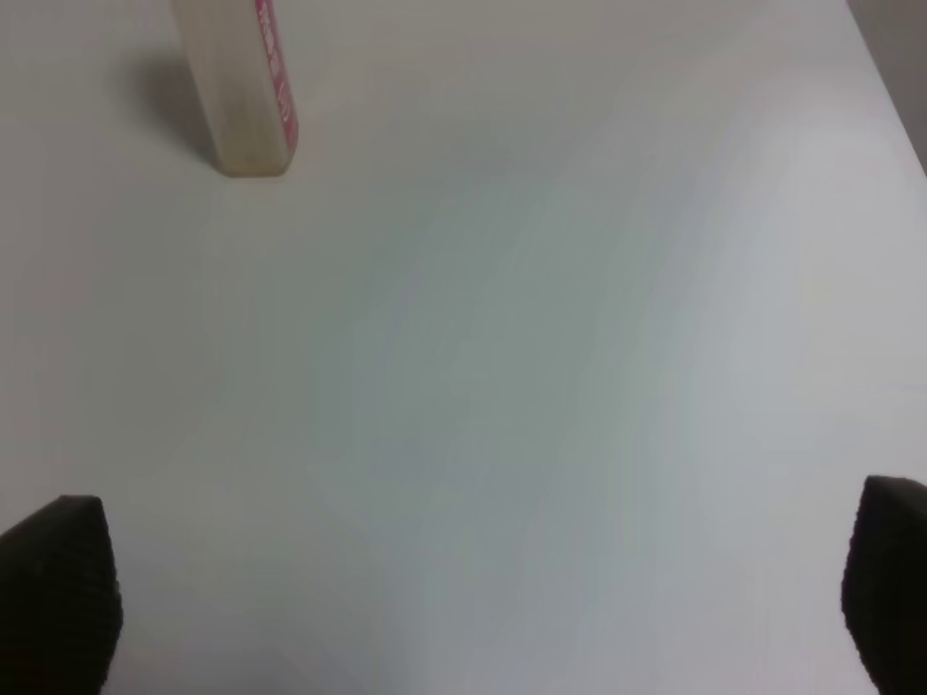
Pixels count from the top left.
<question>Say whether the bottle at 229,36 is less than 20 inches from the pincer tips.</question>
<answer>Yes.</answer>
